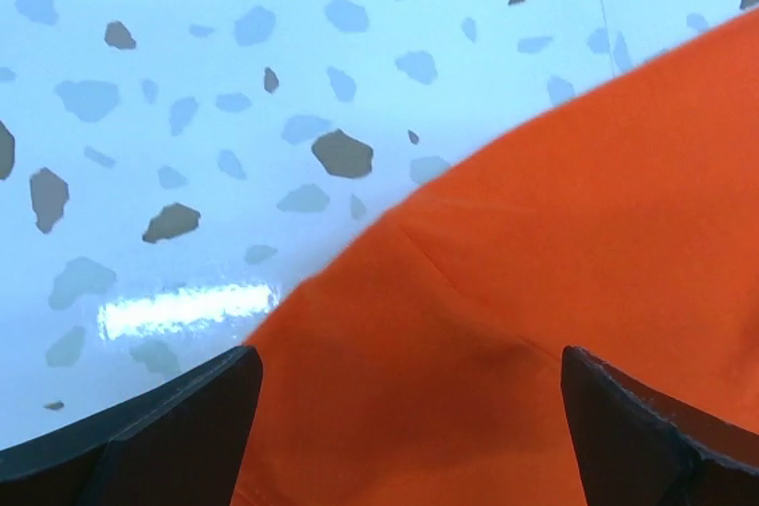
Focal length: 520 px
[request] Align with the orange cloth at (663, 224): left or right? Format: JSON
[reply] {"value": "right"}
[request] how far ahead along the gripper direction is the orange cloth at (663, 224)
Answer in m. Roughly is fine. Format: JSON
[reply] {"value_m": 0.06}
